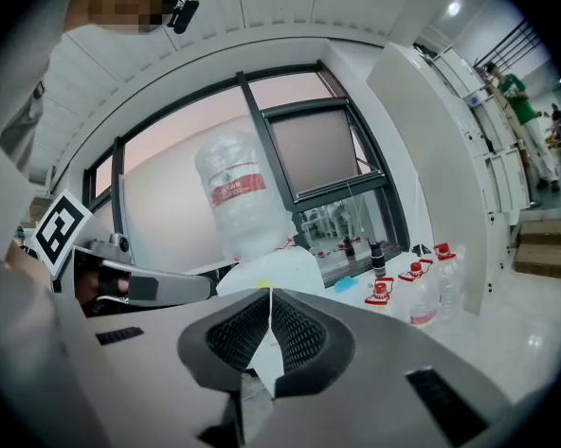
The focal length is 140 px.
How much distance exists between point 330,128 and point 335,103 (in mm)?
249

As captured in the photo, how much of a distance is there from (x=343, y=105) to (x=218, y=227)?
1.510 metres

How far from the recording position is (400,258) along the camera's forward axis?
38.01 inches

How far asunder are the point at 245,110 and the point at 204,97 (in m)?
0.562

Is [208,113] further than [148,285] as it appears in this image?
Yes

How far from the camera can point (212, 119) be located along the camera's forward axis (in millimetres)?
1081

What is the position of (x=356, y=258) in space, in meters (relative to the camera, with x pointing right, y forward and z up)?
(0.717, 1.241, -0.320)

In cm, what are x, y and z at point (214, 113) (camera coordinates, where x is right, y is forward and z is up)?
(-62.3, 108.5, 106.9)

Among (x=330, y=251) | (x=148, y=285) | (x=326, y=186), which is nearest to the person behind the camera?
(x=148, y=285)

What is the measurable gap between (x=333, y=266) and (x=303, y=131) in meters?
1.249

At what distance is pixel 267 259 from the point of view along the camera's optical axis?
1.430 feet

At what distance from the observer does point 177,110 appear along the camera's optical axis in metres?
1.085

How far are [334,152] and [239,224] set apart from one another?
1.123 meters

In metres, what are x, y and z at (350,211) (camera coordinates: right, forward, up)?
(0.706, 1.369, 0.124)

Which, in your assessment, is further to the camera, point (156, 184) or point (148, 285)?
point (156, 184)

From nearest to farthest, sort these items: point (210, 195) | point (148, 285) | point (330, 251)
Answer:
point (148, 285) → point (210, 195) → point (330, 251)

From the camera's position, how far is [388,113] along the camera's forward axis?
2.486ft

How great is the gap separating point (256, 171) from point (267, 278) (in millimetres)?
324

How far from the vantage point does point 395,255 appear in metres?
1.033

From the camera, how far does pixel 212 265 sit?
104.9cm

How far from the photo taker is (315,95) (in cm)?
114.2

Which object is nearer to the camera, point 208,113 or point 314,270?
point 314,270

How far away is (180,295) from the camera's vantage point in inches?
3.92
